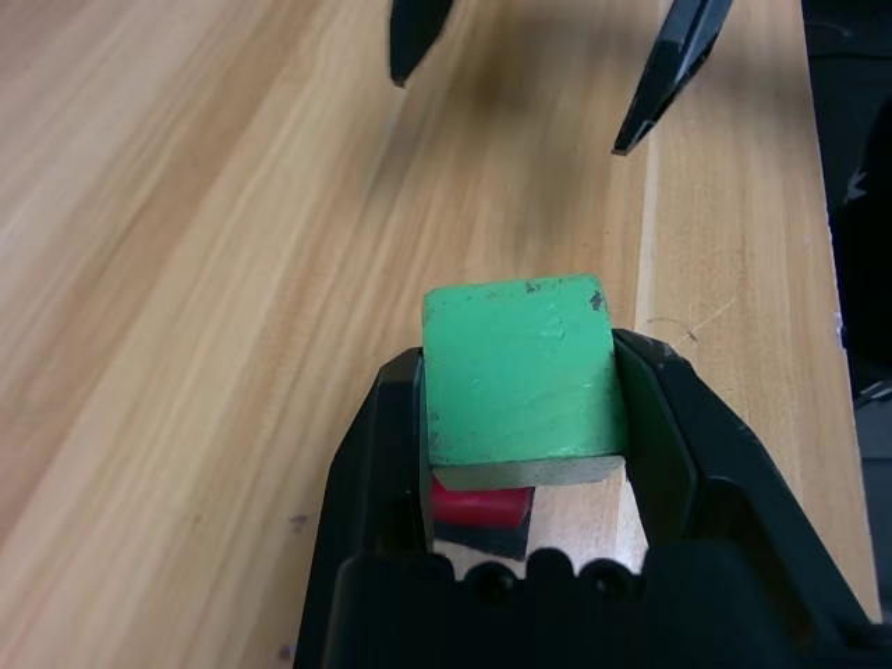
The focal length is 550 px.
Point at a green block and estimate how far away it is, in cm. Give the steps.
Position in the image: (519, 370)
Edge pixels: (513, 281), (529, 487)
Apparent size = √((529 − 513)² + (487 − 281)²) = 207 px
True size ≈ 4.9 cm
Depth = focal length × true size / apparent size = 550 × 4.9 / 207 = 13.0 cm
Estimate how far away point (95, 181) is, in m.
0.281
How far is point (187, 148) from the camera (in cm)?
29.2
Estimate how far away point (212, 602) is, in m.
0.197
